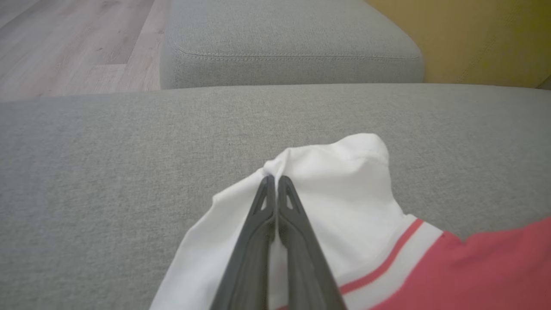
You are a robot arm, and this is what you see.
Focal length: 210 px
Seen from the camera, the surface at 99,103 lies at a depth of 19.0 centimeters.
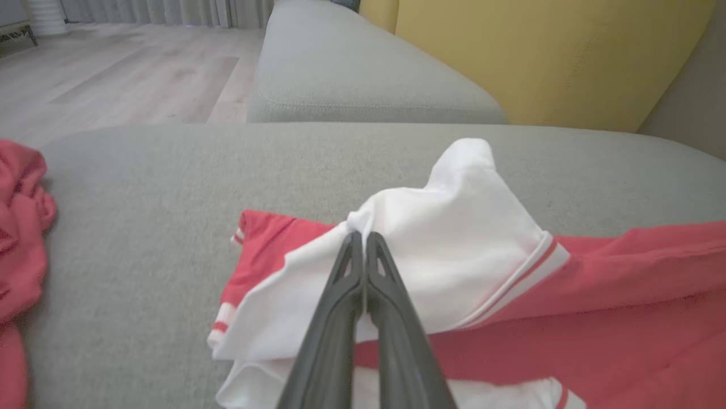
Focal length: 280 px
Seen from the camera, the surface at 638,244 lies at a depth of 18.6 centimeters.
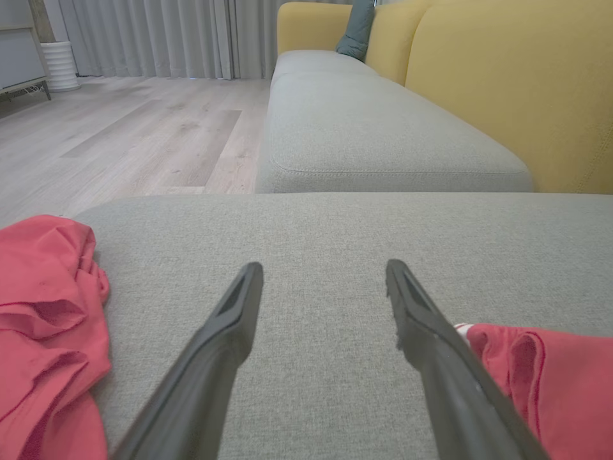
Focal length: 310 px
Seen from the camera, the surface at 43,223 lies at a depth of 26.9 centimeters.
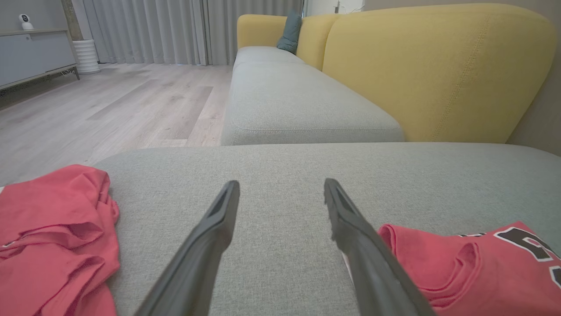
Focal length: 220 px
Seen from the camera, the surface at 443,113 lies at a depth of 60.2 centimeters.
